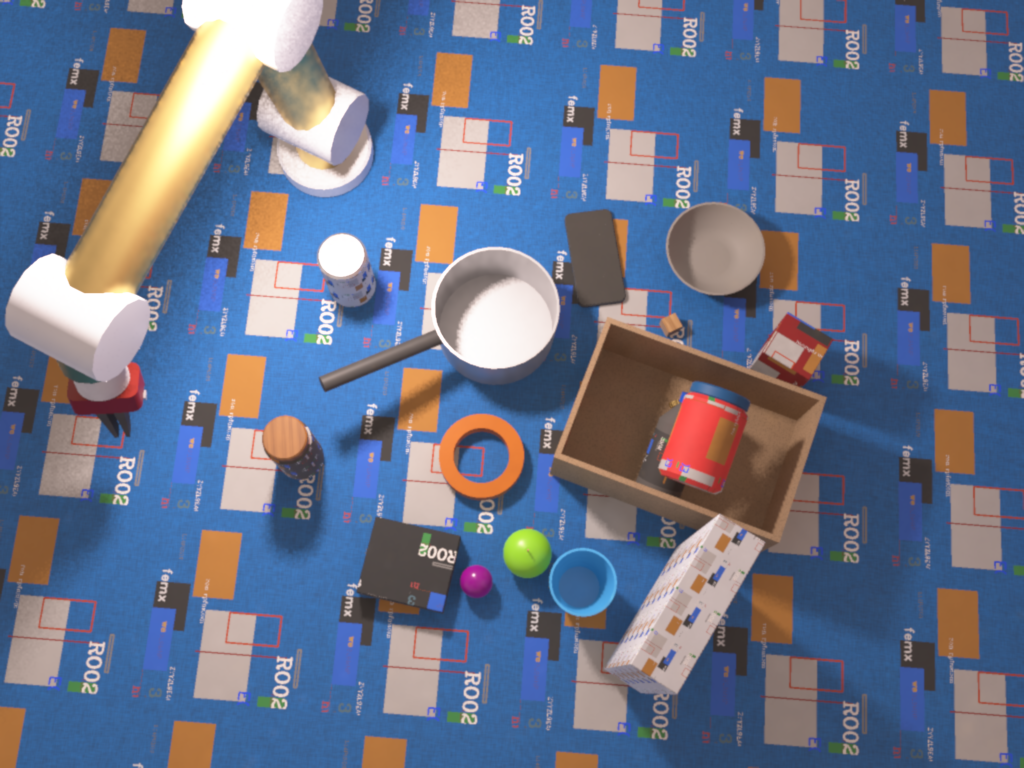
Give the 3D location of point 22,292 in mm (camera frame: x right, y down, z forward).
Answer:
(-527, -99, 1245)

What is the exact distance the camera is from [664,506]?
1.496 metres

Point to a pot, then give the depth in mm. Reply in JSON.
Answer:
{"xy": [480, 321], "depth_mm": 1630}

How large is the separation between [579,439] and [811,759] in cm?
51.2

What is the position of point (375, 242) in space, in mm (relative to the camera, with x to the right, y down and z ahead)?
(-196, -203, 1662)

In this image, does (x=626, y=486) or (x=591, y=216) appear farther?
(x=591, y=216)

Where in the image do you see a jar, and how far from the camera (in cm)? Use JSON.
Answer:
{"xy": [292, 447], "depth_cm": 144.6}

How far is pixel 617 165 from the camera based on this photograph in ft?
5.568

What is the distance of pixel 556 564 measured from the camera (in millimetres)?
1470

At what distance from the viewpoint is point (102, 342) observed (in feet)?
4.080

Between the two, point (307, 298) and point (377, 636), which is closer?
point (377, 636)

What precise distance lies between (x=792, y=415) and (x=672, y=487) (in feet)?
0.692

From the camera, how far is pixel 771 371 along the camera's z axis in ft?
5.093

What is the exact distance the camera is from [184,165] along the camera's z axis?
49.31 inches

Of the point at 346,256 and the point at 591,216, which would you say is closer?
the point at 346,256

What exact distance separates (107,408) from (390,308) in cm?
42.3

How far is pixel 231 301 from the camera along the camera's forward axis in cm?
163.7

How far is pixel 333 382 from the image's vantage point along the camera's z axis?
148.3cm

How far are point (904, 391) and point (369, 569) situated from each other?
77.7 cm
